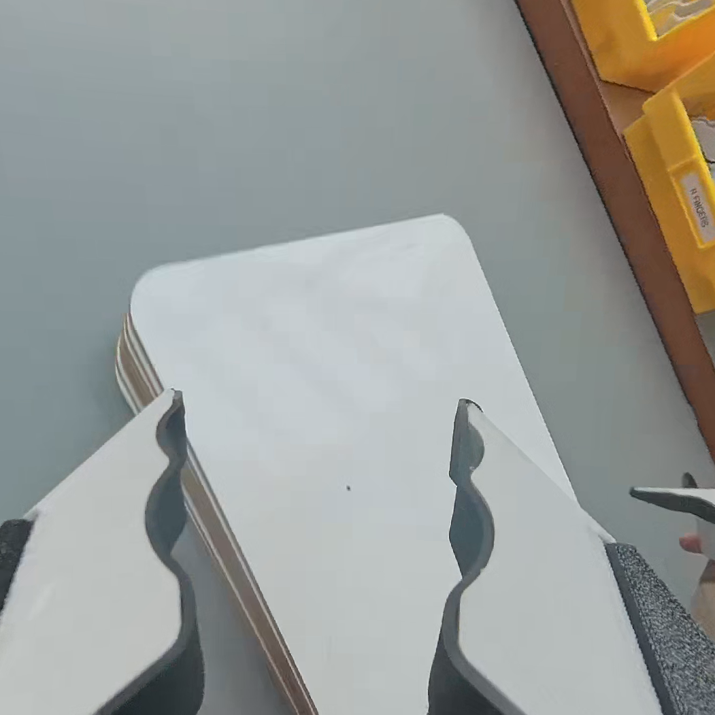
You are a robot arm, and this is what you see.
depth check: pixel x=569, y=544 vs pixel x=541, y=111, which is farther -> Pixel x=541, y=111
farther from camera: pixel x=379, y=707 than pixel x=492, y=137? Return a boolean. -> False
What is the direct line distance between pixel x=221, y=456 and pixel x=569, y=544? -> Approx. 5.6 in
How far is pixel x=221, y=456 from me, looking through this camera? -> Approx. 7.9 in
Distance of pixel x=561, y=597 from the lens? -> Approx. 3.0 in
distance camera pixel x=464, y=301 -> Approx. 13.2 in
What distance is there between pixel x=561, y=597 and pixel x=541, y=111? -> Approx. 22.0 in
